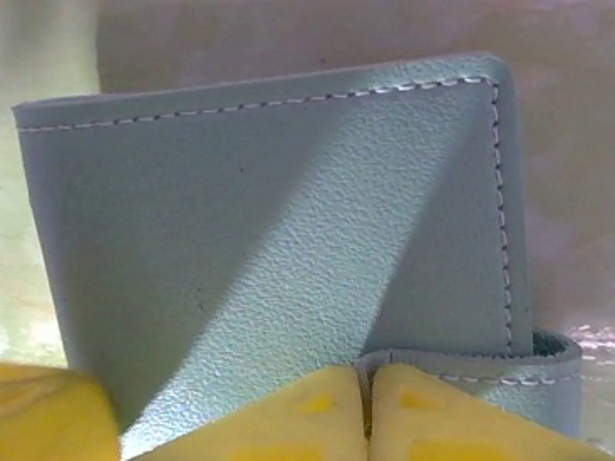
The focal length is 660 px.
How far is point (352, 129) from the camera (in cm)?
8.9
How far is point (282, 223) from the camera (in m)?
0.092
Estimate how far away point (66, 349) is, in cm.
10.2
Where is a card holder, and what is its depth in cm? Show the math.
Location: (243, 237)
Edge pixels: (52, 295), (523, 243)
Apparent size = √((523 − 52)² + (295 − 243)²) = 474 px
True size ≈ 7.1 cm
Distance = focal length × true size / apparent size = 660 × 7.1 / 474 = 9.9 cm
